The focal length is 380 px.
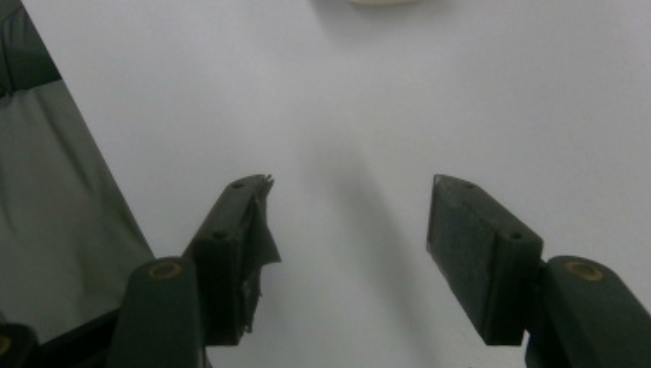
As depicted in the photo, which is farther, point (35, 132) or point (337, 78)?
point (35, 132)

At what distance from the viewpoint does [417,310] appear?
15.2 cm

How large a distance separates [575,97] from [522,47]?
0.028 m

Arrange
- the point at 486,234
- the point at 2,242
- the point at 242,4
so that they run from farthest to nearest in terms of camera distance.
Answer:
the point at 2,242, the point at 242,4, the point at 486,234

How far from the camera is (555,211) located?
149 millimetres

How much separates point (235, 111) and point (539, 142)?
11.6 cm

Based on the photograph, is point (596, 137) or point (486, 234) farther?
point (596, 137)

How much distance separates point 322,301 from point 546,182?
0.325 ft

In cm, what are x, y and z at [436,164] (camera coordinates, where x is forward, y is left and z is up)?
(14.5, -4.2, 0.7)

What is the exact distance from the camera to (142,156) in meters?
0.140

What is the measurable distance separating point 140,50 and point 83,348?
0.110 metres

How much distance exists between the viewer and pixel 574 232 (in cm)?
15.0

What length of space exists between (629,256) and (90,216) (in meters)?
0.248

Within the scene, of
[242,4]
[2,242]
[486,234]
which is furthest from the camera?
[2,242]

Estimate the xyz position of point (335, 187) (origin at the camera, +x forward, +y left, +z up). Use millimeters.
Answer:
(144, -4, -1)

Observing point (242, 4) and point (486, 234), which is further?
point (242, 4)

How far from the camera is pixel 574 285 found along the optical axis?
64 millimetres

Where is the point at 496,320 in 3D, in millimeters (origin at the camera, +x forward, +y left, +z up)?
(75, -33, -27)

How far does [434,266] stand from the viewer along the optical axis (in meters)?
0.149

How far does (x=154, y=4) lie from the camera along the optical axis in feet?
0.440

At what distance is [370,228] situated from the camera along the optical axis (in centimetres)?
14.7

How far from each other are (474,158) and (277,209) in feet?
0.256

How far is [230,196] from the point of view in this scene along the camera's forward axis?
0.297ft
